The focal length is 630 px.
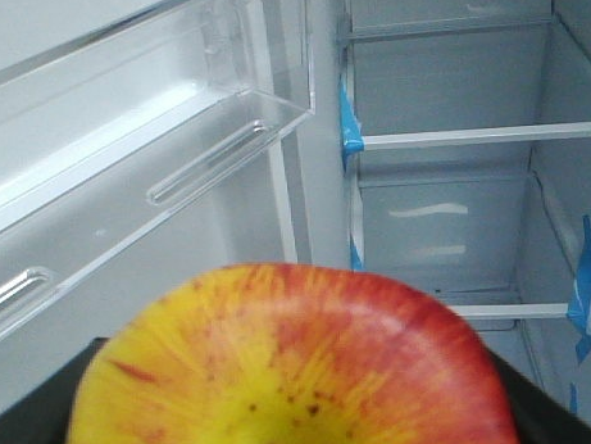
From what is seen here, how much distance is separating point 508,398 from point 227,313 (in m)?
0.040

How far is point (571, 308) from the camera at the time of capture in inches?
34.00

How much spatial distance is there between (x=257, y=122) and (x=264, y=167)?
7.7 centimetres

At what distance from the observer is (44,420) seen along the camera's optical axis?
85 millimetres

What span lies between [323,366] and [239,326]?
1.3 cm

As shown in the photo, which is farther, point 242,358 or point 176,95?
point 176,95

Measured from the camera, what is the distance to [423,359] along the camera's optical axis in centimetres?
8.3

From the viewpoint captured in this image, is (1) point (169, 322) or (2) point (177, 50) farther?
(2) point (177, 50)

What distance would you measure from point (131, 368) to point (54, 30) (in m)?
0.234

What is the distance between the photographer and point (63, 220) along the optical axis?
0.865 ft

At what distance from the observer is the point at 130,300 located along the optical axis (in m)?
0.378

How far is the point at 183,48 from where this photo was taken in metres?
0.328

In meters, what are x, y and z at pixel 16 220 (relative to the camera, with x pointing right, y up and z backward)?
(-0.115, 0.001, -0.262)

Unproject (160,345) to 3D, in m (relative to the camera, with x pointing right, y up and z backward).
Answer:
(-0.018, -0.017, -0.085)

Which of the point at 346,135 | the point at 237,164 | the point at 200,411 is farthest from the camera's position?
the point at 346,135

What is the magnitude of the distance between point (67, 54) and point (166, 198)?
0.080 m

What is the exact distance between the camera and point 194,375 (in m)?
0.079

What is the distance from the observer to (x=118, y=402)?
0.260ft

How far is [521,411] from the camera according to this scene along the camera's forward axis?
0.085 meters

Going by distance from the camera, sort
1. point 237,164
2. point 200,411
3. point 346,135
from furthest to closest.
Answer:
point 346,135, point 237,164, point 200,411

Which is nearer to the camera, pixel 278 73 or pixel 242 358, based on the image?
pixel 242 358

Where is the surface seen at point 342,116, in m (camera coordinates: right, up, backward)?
(0.053, 0.117, -0.703)

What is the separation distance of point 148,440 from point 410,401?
1.27 inches
